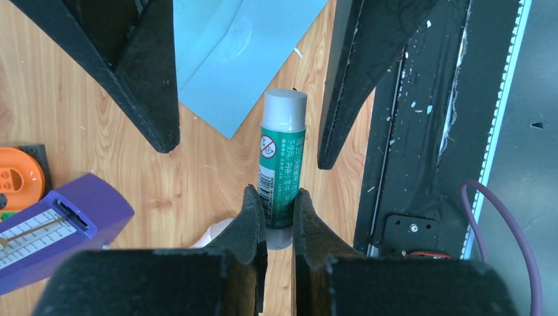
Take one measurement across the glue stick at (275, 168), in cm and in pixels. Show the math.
Actual size ≈ 1.7 cm
Edge pixels: (259, 167), (300, 170)
Apparent size = √((300 − 259)² + (170 − 167)²) = 41 px
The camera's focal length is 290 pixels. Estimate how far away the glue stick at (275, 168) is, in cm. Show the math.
Distance from the camera = focal length × actual size ÷ apparent size = 290 × 1.7 ÷ 41 = 12.0 cm
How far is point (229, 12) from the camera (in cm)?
36.4
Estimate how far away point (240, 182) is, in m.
0.403
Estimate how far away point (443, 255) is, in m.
0.373
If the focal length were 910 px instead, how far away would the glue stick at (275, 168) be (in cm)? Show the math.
Distance from the camera = focal length × actual size ÷ apparent size = 910 × 1.7 ÷ 41 = 37.7 cm
